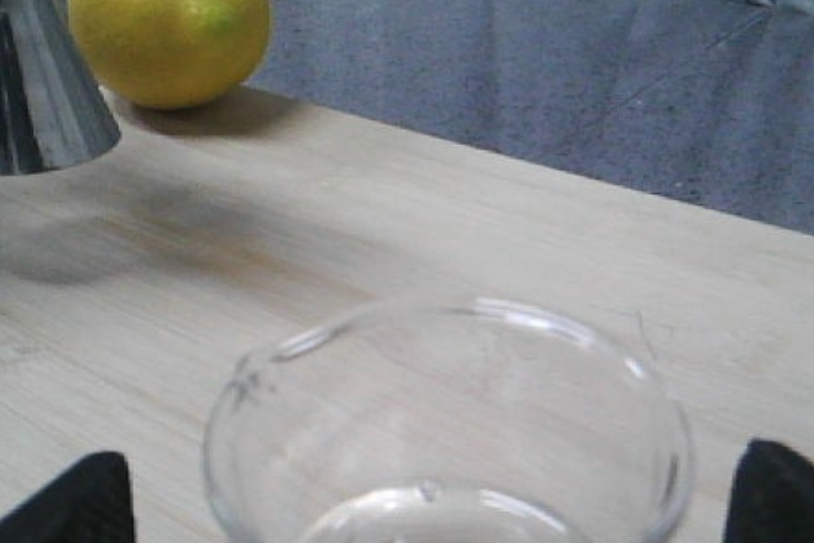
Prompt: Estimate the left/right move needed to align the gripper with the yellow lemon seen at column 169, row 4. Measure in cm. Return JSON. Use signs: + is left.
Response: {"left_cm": 8.5}

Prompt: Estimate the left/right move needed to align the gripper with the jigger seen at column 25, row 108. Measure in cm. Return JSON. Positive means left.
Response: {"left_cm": 9.7}

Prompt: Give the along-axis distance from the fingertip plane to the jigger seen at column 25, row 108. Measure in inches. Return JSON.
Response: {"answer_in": 4.6}

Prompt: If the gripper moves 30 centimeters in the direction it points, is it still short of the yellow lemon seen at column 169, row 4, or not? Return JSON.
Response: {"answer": false}

